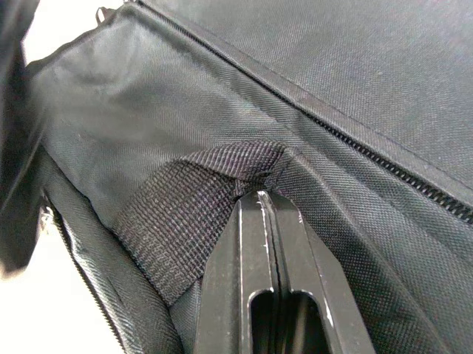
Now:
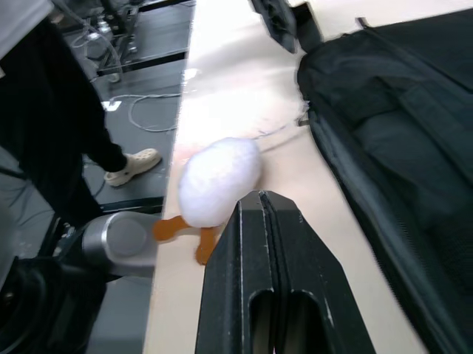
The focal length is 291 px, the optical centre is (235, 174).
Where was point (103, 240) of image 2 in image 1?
out of view
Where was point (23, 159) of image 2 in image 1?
out of view
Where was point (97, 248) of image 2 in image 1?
out of view
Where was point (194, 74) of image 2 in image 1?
out of view
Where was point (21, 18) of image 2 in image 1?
out of view
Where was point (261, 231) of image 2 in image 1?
on the gripper
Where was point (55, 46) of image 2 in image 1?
out of view
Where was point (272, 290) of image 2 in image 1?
on the gripper
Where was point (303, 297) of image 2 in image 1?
on the gripper
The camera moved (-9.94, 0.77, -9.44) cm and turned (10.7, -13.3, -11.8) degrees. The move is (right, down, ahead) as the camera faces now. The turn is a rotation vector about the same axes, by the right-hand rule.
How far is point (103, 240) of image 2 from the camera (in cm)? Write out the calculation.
Match in image 1: out of view, so can't triangulate
Depth by eye ≈ 38.6 cm
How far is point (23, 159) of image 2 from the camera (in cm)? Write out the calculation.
Match in image 1: out of view, so can't triangulate
Depth by eye ≈ 76.8 cm
